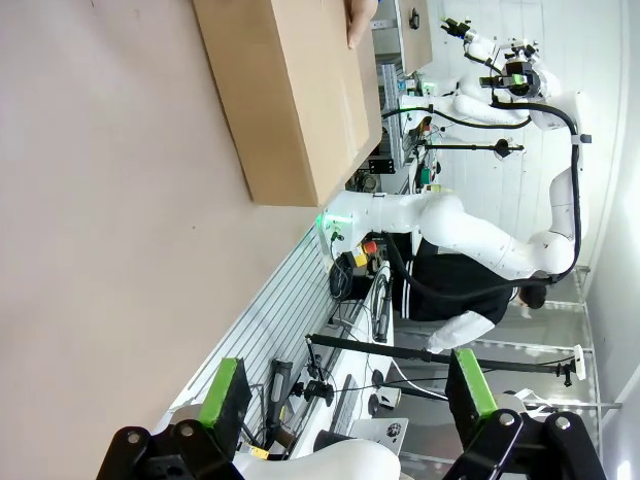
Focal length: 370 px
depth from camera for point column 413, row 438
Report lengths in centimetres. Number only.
244

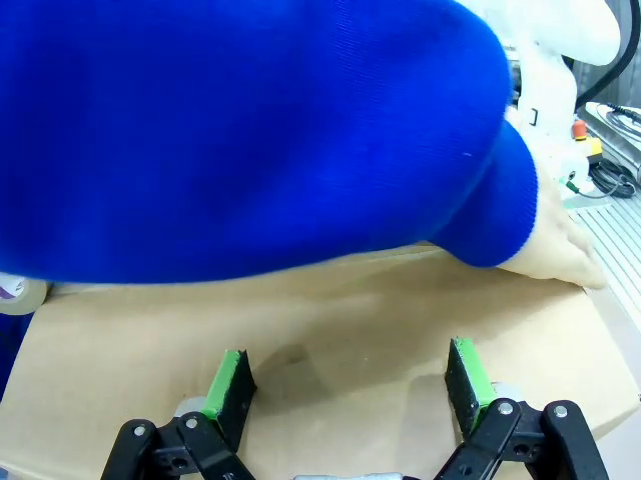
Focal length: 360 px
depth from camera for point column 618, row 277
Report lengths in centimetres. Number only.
46

